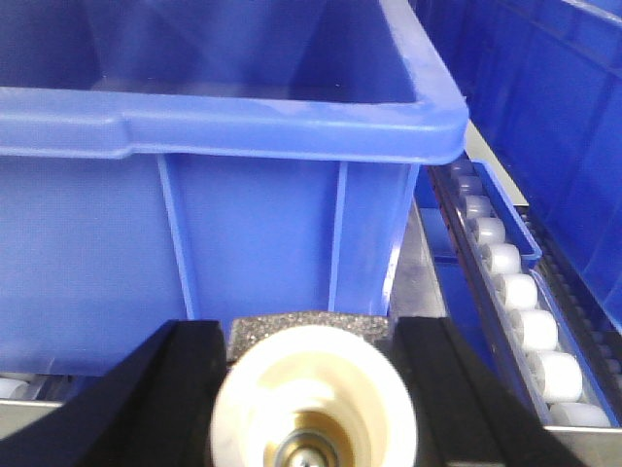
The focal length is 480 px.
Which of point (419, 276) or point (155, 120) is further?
point (419, 276)

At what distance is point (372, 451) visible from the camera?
8.2cm

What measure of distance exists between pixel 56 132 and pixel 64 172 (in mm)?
28

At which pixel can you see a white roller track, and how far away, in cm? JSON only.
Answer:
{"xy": [515, 292], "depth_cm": 34.3}

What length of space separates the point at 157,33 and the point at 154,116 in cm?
45.8

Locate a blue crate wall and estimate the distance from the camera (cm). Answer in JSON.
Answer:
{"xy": [243, 243], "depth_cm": 21.4}

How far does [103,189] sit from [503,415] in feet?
0.541

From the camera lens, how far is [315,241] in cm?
21.3

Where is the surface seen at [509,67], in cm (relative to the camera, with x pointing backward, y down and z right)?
(-46.5, -14.0, 20.3)

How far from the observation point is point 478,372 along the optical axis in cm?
8.7

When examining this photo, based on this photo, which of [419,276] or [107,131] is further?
[419,276]

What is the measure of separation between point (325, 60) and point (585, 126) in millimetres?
315

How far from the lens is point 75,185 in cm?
19.0

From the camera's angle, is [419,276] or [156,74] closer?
[419,276]

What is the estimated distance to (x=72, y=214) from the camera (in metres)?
0.201

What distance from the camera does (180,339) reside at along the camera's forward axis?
0.099 metres

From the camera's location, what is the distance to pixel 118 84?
0.599m

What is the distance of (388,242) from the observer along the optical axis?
217mm

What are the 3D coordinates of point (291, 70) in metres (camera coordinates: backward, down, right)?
(-0.589, -0.175, -0.010)
